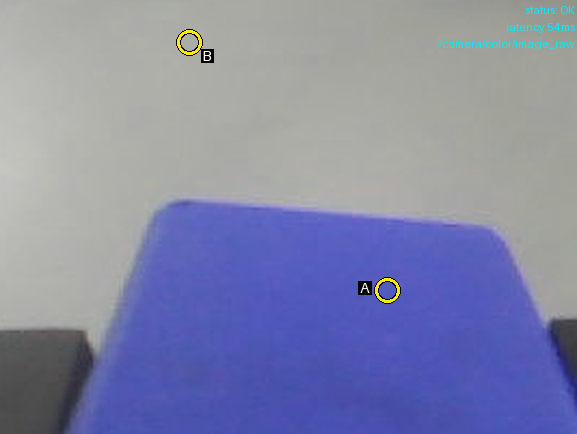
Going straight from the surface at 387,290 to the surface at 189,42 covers 2.24 m.
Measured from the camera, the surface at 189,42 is 2.31 m away.
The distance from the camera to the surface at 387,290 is 0.11 m.
